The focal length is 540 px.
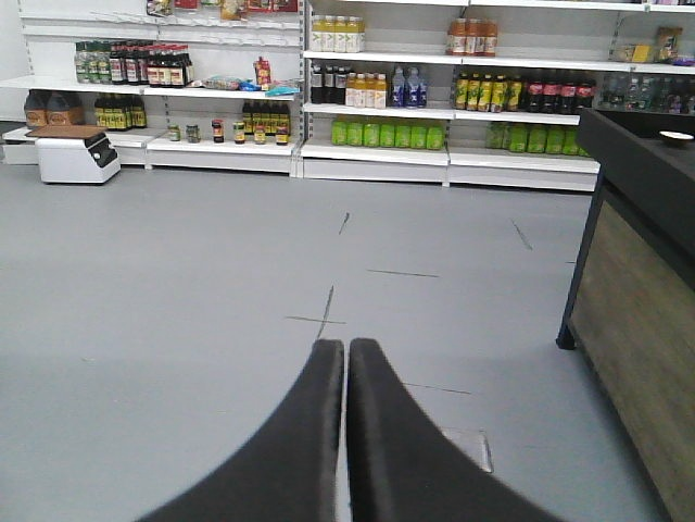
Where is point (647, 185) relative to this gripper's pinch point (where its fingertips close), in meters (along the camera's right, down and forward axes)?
(0.619, -0.153, 0.982)

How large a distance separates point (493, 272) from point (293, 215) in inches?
41.53

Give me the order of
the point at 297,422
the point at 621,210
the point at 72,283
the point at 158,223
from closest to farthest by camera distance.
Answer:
the point at 297,422 < the point at 621,210 < the point at 72,283 < the point at 158,223

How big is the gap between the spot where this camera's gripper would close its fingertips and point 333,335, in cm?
168.1

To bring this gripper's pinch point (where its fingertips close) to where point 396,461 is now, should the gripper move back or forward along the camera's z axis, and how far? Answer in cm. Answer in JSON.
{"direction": "back", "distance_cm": 4.9}

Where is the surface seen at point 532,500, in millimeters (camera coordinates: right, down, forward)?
(425, 575, 1221)

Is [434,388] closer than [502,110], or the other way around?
[434,388]

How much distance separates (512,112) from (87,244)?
2.393m

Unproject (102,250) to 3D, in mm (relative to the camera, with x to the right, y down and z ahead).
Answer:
(-1029, 21, 2307)

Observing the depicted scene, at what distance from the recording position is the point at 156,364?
1613mm

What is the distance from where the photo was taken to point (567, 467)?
4.304 feet

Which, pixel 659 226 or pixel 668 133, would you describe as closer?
pixel 659 226

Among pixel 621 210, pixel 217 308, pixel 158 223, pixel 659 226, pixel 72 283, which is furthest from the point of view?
pixel 158 223

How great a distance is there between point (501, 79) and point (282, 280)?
6.286 feet

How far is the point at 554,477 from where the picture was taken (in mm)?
1280

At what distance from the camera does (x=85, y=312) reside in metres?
1.867

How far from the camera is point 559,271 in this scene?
227.3 cm

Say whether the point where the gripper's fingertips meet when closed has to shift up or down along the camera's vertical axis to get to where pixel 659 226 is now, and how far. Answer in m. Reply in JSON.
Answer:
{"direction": "up", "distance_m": 0.072}

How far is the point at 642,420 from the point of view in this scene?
1.183 meters

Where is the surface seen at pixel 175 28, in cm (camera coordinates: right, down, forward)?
(-107.4, -138.2, 344.8)

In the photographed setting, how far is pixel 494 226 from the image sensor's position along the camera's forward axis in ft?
8.879

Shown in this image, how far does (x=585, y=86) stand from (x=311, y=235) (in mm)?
1877

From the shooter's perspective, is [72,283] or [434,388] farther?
[72,283]

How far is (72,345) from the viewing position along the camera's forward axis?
5.544 feet

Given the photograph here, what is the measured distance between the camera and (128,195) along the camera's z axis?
2.949 m

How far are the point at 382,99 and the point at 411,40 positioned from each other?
492mm

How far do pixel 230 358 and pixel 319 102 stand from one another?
6.828 ft
